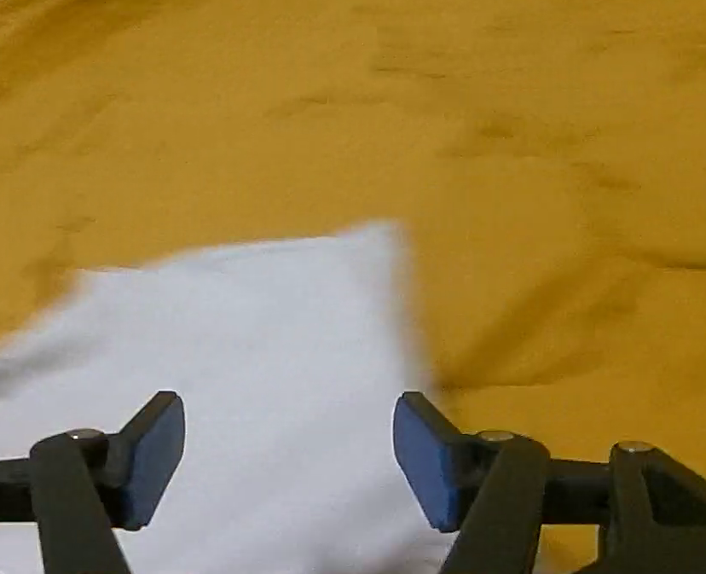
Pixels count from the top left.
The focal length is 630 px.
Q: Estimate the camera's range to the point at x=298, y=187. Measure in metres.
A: 0.417 m
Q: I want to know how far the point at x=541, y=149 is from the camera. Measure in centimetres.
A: 35.4 cm
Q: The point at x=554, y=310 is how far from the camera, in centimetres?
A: 26.5 cm
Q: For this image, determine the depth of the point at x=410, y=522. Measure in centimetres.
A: 21.2 cm
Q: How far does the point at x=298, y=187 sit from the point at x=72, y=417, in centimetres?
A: 20.8 cm
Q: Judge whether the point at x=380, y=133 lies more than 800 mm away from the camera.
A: No
